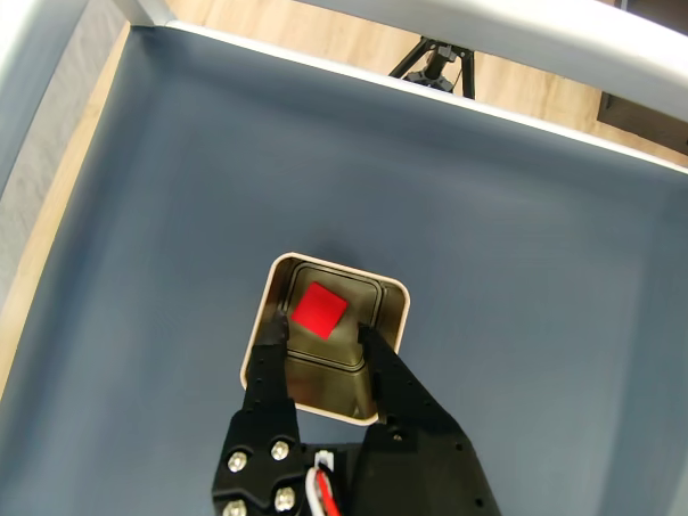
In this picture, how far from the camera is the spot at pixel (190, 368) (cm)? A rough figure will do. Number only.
20

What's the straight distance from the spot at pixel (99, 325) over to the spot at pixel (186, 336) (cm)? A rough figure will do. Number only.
6

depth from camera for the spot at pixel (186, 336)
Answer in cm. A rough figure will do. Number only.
20

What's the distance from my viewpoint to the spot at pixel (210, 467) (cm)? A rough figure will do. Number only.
19

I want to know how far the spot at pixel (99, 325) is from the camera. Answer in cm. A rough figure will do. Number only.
20

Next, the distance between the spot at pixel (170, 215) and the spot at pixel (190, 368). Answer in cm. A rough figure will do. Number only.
11

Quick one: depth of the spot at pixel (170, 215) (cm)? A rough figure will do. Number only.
20

